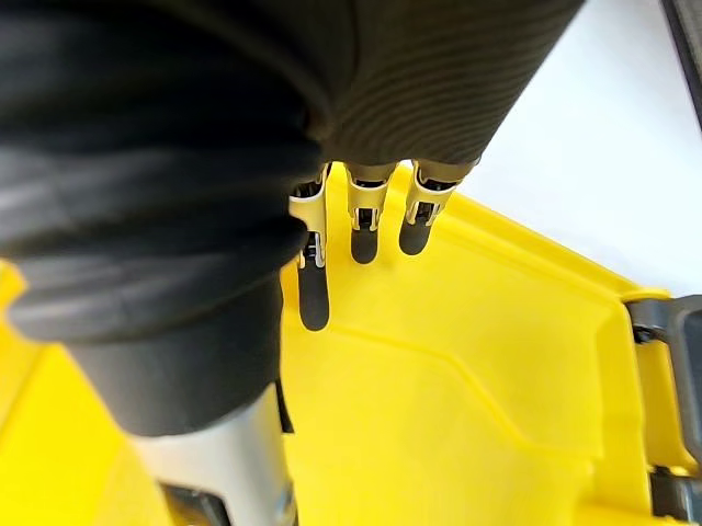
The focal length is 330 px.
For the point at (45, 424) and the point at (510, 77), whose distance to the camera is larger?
the point at (45, 424)
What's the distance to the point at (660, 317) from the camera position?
approximately 23.0 cm
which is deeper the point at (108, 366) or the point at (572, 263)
the point at (572, 263)
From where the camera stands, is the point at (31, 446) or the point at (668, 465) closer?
the point at (31, 446)
